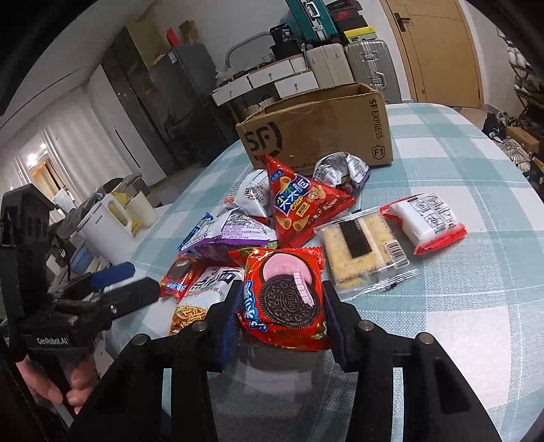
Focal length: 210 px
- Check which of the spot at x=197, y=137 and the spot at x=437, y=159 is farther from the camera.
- the spot at x=197, y=137
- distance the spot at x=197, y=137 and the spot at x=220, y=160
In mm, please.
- 2078 millimeters
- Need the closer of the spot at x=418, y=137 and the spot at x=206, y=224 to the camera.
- the spot at x=206, y=224
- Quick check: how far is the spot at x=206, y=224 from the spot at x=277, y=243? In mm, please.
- 74 millimeters
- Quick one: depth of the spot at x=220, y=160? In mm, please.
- 580 millimeters
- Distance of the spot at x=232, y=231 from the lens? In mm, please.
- 177 millimeters
